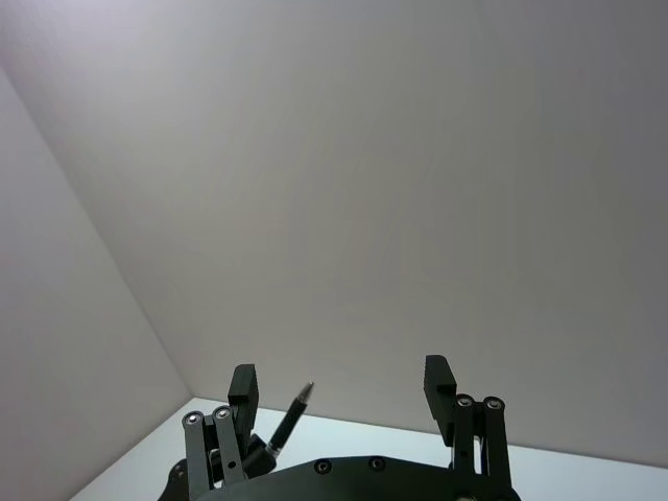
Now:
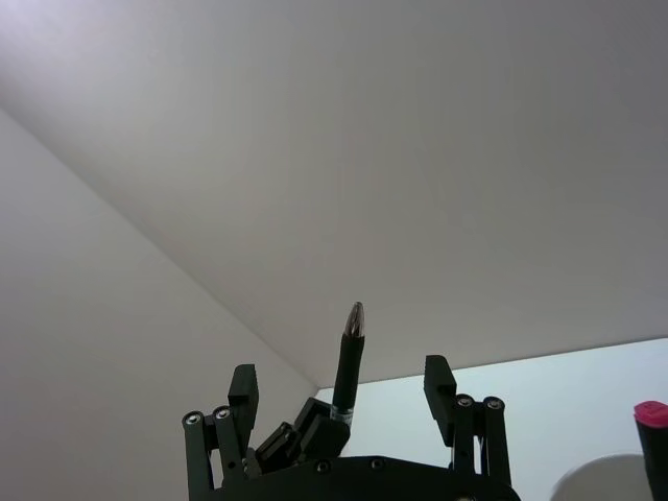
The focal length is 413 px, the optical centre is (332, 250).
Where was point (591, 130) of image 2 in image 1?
[496, 283]
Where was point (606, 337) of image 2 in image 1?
hidden
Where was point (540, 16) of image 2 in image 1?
[491, 196]
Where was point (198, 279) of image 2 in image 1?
[121, 252]
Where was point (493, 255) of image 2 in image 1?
[397, 338]
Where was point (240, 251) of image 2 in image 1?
[179, 246]
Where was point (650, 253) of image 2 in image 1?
[505, 380]
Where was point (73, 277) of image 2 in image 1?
out of view
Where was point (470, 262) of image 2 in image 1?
[377, 337]
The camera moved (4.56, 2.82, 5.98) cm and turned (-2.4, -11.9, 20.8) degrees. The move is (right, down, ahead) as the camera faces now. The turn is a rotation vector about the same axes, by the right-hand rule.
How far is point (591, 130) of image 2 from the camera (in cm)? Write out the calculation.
Match in image 1: (496, 283)
Lens distortion: small
With the camera's turn undone = (496, 283) rotated by (2.4, 11.9, -20.8) degrees = (602, 185)
Shift in y = 185 - 130 = 55 px
Pixels from centre = 185 - 250 = -65 px
Depth = (focal length · move down - pixels from centre · move ahead) / shift = (413 · 2.82 - (-65) · 5.98) / 55 = (1164.66 - (-388.7)) / 55 = 1553.36 / 55 = 28.2 cm
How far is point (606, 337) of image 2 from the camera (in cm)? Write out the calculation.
Match in image 1: hidden, so can't triangulate
Depth ≈ 40.2 cm
